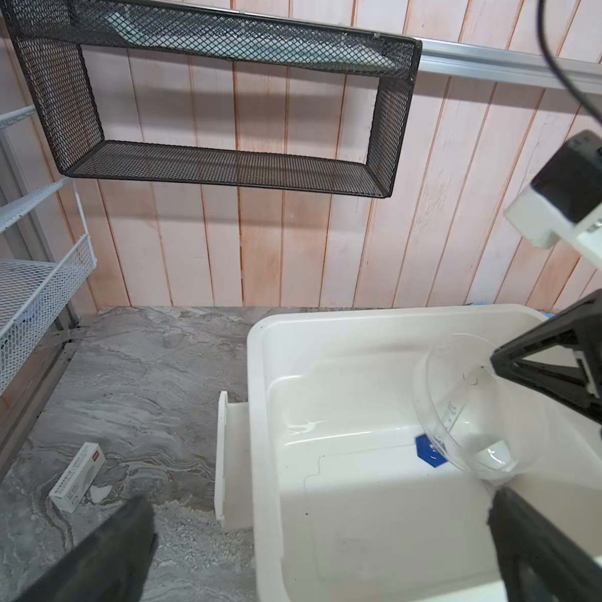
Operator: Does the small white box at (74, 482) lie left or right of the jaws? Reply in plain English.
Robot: Confirmed: left.
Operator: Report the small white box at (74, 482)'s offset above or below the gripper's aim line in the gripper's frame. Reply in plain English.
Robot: Move the gripper 20.4 cm down.
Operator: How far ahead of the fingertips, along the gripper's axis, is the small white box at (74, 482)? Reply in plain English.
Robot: Still 17.6 cm.
